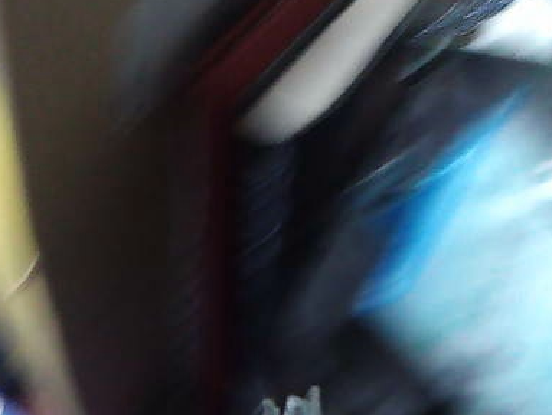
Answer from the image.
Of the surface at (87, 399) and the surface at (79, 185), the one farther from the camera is the surface at (87, 399).
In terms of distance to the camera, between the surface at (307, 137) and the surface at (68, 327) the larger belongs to the surface at (68, 327).
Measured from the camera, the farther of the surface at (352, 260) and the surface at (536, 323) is the surface at (352, 260).
